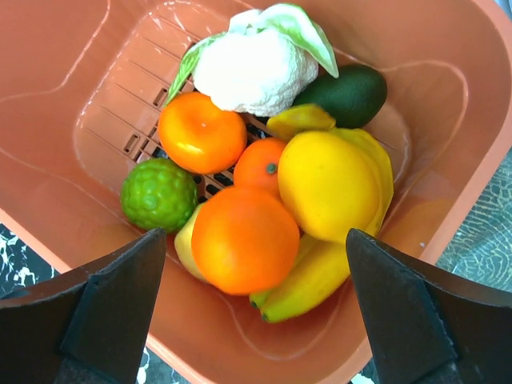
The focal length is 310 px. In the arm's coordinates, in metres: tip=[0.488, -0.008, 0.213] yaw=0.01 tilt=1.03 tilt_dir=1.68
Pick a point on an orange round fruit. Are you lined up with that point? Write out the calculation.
Orange round fruit: pixel (257, 166)
Going straight down, the gripper lands at: (271, 237)
Gap right in the image: about -0.020 m
Gap up in the image: about 0.065 m
Image right, in the arm's axes = (cos(yaw), sin(yaw)) = (cos(0.01), sin(0.01)) = (1.000, 0.010)
Image up, in the arm's axes = (-sin(yaw), cos(yaw)) = (-0.010, 1.000)
Move = gap right * image right + gap up * image up = -0.020 * (1.000, 0.010) + 0.065 * (-0.010, 1.000) = (-0.021, 0.065) m
New position = tip + move = (0.488, -0.008) + (-0.021, 0.065) = (0.467, 0.057) m
Distance to move = sqrt((-0.021)^2 + 0.065^2) = 0.068 m
Lined up (within 0.02 m)? 0.068 >= 0.02, so no
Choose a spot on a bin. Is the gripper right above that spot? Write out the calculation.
Bin: pixel (90, 66)
Going straight down, the gripper lands at: (271, 237)
Gap right in the image: about -0.215 m
Gap up in the image: about 0.197 m
Image right, in the arm's axes = (cos(yaw), sin(yaw)) = (cos(0.01), sin(0.01)) = (1.000, 0.010)
Image up, in the arm's axes = (-sin(yaw), cos(yaw)) = (-0.010, 1.000)
Move = gap right * image right + gap up * image up = -0.215 * (1.000, 0.010) + 0.197 * (-0.010, 1.000) = (-0.217, 0.195) m
New position = tip + move = (0.488, -0.008) + (-0.217, 0.195) = (0.271, 0.187) m
Distance to move = sqrt((-0.217)^2 + 0.195^2) = 0.292 m
Lined up (within 0.02 m)? 0.292 >= 0.02, so no
